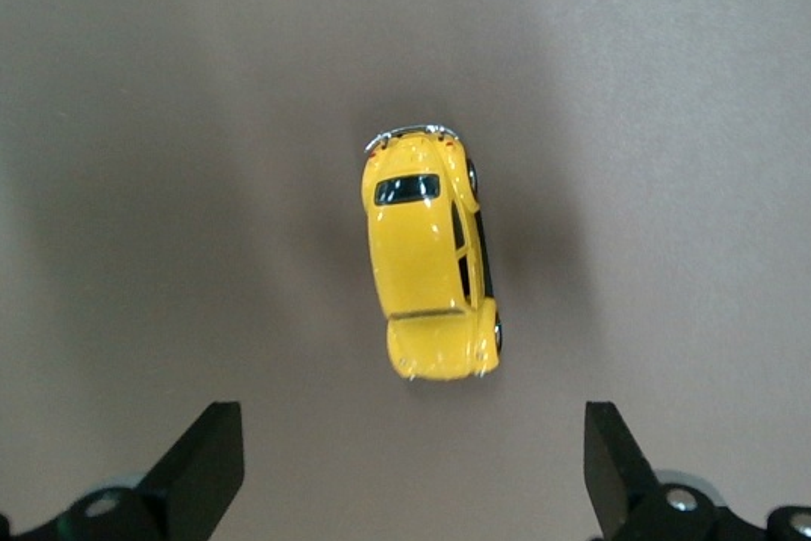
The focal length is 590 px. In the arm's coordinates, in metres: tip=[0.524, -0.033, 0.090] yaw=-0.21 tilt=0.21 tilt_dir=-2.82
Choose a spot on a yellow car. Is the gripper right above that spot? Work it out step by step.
Yellow car: at (428, 253)
Going straight down, the gripper lands at: (457, 317)
Error right in the image ≈ -0.009 m
Error up in the image ≈ 0.028 m
Image right, in the arm's axes = (cos(yaw), sin(yaw)) = (cos(-0.21), sin(-0.21)) = (0.978, -0.208)
Image up, in the arm's axes = (-sin(yaw), cos(yaw)) = (0.208, 0.978)
Move = error right × image right + error up × image up = -0.009 × (0.978, -0.208) + 0.028 × (0.208, 0.978) = (-0.003, 0.029) m
New position = tip + move = (0.524, -0.033) + (-0.003, 0.029) = (0.521, -0.004) m
Distance to move = √((-0.003)² + 0.029²) = 0.029 m
Lined up (within 0.02 m)? 0.029 ≥ 0.02, so no
